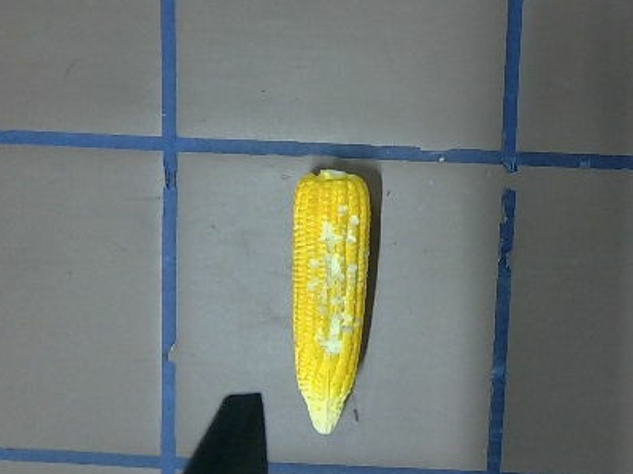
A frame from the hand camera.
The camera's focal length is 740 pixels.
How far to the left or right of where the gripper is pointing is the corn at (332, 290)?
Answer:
left by 76 mm
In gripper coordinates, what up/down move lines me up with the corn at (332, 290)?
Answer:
down by 75 mm
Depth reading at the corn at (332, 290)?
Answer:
approx. 481 mm
